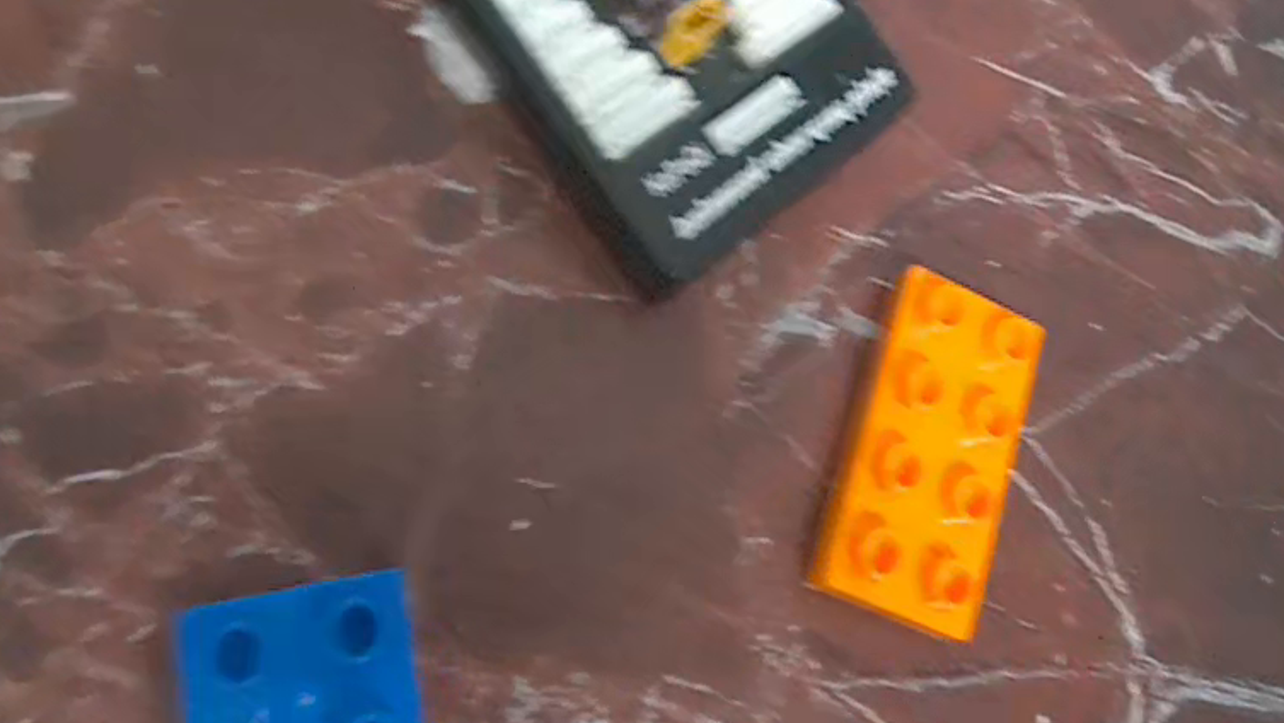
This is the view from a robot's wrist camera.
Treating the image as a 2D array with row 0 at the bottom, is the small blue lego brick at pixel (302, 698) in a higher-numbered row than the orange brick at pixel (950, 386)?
no
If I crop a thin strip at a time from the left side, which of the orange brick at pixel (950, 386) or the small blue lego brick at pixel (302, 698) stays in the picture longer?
the orange brick
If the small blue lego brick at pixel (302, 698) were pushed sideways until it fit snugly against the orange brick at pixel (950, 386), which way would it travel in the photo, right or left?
right
